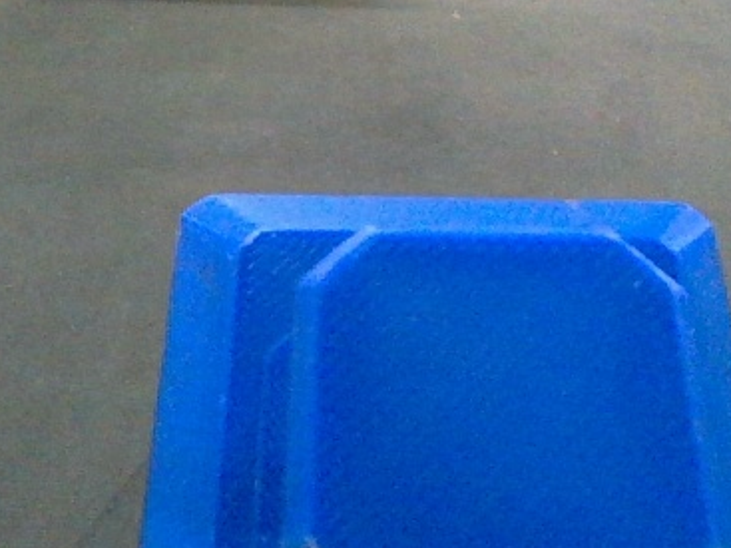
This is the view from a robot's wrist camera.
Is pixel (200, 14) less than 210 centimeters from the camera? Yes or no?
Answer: Yes.
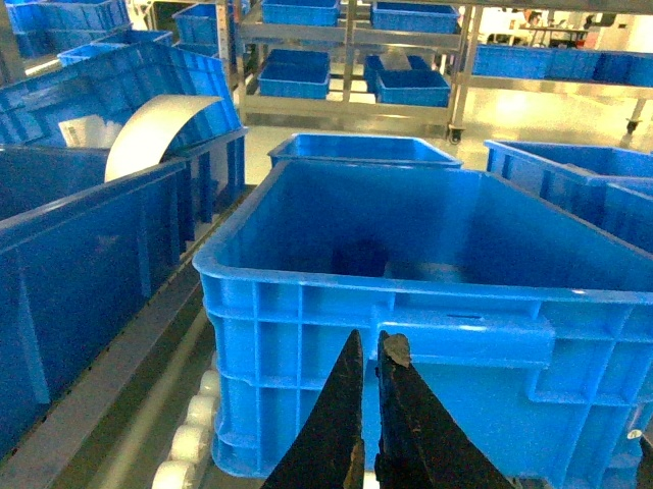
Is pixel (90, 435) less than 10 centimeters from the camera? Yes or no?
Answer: No.
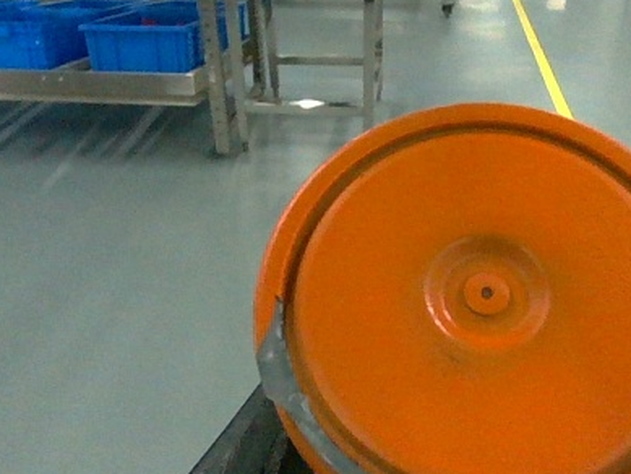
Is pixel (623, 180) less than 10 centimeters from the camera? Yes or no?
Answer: Yes.
